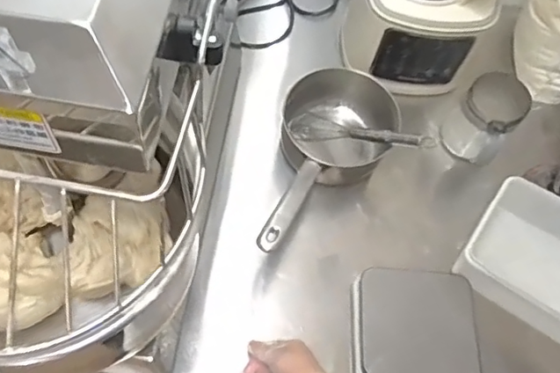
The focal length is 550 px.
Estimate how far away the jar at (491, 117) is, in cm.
78.3
